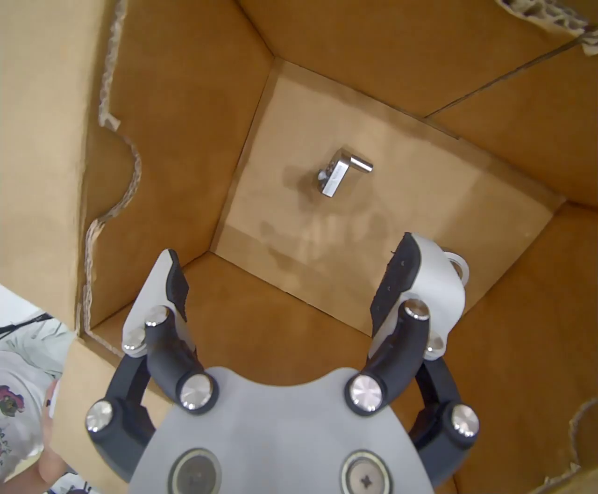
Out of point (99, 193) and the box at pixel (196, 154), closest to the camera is point (99, 193).
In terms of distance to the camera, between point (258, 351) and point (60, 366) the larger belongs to point (60, 366).
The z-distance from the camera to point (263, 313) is 22.4 centimeters.
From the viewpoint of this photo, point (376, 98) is 18.7 centimeters away.
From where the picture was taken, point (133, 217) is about 13.4 centimeters away.
